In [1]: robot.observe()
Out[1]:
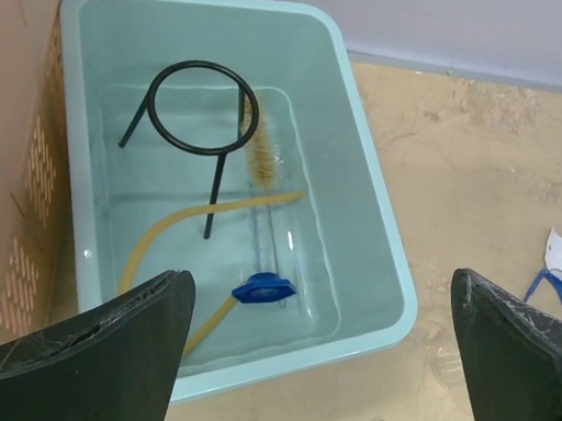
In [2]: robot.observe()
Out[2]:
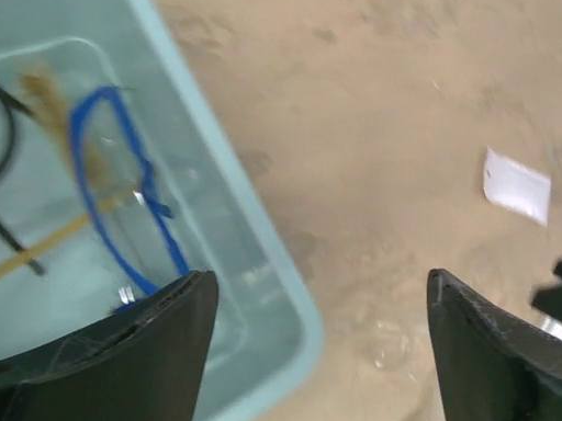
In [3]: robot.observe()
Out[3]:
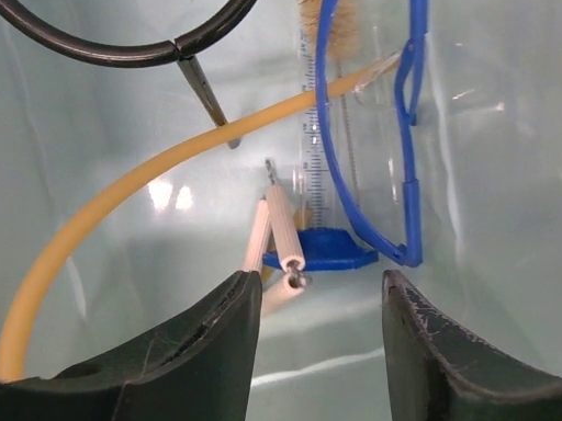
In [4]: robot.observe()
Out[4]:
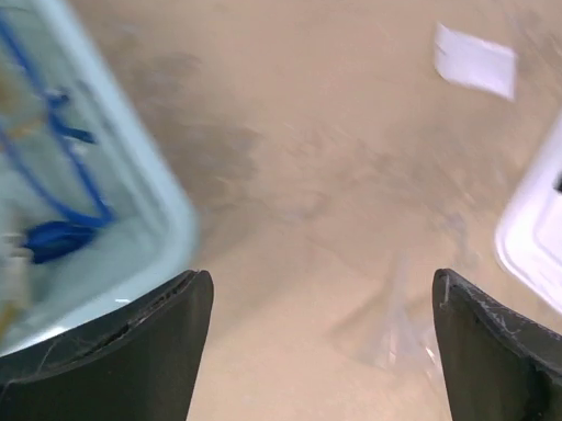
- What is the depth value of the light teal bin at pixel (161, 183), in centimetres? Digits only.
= 25.7
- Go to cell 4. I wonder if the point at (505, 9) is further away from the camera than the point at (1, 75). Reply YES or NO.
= YES
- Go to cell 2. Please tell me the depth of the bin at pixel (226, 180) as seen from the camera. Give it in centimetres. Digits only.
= 26.1
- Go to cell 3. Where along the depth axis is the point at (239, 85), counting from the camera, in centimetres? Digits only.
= 25.1
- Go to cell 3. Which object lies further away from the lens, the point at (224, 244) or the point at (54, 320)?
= point at (224, 244)
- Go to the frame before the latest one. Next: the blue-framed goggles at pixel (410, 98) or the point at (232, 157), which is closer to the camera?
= blue-framed goggles at pixel (410, 98)
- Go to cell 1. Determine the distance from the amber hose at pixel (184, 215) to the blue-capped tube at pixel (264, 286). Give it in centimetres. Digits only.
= 9.2
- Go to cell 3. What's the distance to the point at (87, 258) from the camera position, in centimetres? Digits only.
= 25.8
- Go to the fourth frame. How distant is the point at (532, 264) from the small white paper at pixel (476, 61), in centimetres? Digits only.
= 22.1
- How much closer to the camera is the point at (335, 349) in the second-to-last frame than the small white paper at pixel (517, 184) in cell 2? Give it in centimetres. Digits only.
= 22.7
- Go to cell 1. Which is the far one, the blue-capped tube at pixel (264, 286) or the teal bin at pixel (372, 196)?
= blue-capped tube
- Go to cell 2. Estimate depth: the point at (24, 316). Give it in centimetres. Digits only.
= 34.8
